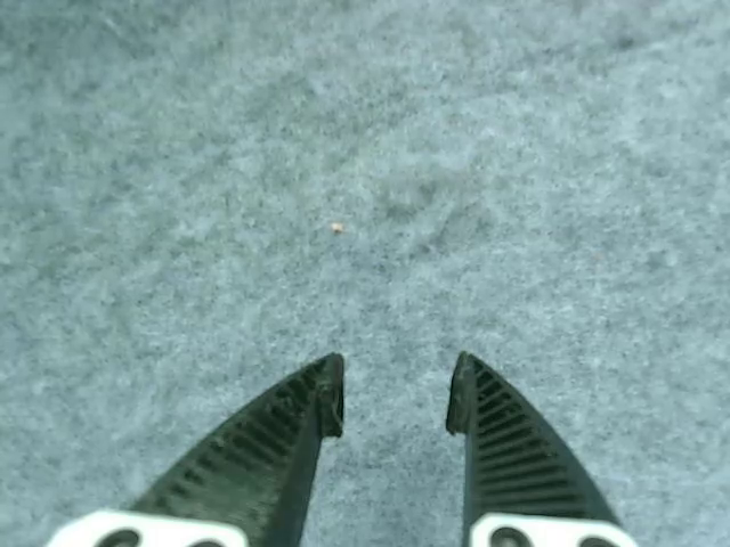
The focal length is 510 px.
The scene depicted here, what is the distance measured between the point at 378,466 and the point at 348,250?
0.061 meters

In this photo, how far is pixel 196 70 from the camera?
0.505ft

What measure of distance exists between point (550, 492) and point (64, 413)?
0.134 metres

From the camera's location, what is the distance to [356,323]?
146mm

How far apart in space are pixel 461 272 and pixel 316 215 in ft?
0.146

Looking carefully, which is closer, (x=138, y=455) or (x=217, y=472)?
(x=217, y=472)

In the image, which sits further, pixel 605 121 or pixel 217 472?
pixel 605 121

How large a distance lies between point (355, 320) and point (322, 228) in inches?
1.11

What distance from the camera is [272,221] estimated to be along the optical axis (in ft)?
0.489

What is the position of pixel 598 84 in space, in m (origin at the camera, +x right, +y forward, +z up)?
(0.063, 0.149, 0.055)

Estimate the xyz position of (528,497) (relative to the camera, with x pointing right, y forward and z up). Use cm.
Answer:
(2.3, 8.1, -3.5)

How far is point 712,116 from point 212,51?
0.146 metres

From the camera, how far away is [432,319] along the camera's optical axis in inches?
5.68

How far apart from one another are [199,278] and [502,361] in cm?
8.9

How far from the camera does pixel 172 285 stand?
14.9cm

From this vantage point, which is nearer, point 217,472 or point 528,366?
point 217,472

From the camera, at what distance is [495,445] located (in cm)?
9.3

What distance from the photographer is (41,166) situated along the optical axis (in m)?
0.153

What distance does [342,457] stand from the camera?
14.4cm

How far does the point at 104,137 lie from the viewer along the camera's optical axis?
15.3 centimetres

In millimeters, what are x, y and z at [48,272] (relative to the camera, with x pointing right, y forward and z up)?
(-96, 151, 0)
